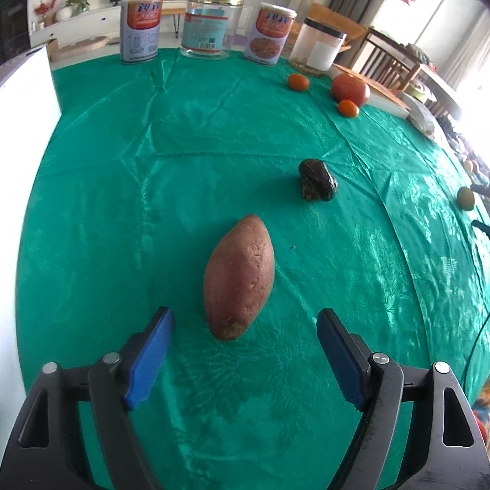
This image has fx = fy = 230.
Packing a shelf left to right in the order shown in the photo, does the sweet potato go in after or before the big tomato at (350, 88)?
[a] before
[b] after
a
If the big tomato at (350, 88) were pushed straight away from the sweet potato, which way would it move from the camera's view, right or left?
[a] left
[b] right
b
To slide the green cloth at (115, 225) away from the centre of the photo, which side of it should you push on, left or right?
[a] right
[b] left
a
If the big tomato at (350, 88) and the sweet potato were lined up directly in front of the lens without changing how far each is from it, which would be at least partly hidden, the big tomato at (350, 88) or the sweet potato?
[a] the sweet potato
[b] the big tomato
b
